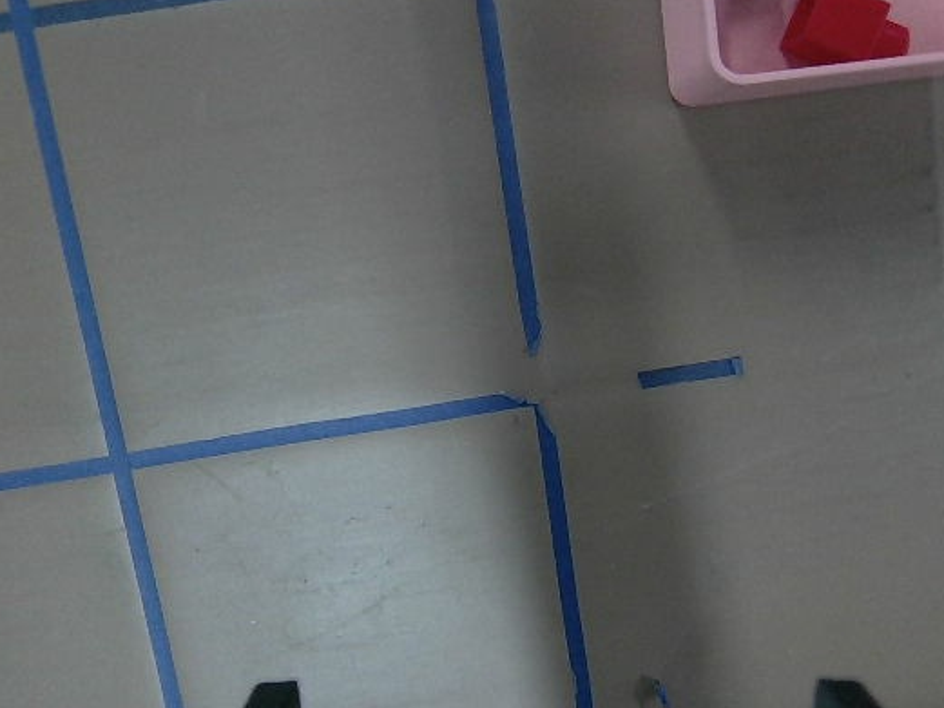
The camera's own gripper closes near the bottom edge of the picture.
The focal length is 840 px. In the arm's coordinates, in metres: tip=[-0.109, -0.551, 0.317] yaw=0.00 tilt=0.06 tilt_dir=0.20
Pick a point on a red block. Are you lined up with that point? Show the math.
Red block: pixel (839, 26)
Spot straight below the gripper: (493, 435)
Offset right in the picture ≈ 0.178 m
Offset up in the picture ≈ 0.212 m
Picture right, in the arm's axes = (cos(yaw), sin(yaw)) = (cos(0.00), sin(0.00)) = (1.000, 0.000)
Picture up, in the arm's axes = (-sin(yaw), cos(yaw)) = (0.000, 1.000)
Move = offset right · picture right + offset up · picture up = 0.178 · (1.000, 0.000) + 0.212 · (0.000, 1.000) = (0.178, 0.212) m
Goal = tip + move = (-0.109, -0.551) + (0.178, 0.212) = (0.069, -0.339) m
Distance to move = √(0.178² + 0.212²) = 0.277 m
Lined up (within 0.02 m)? 0.277 ≥ 0.02, so no
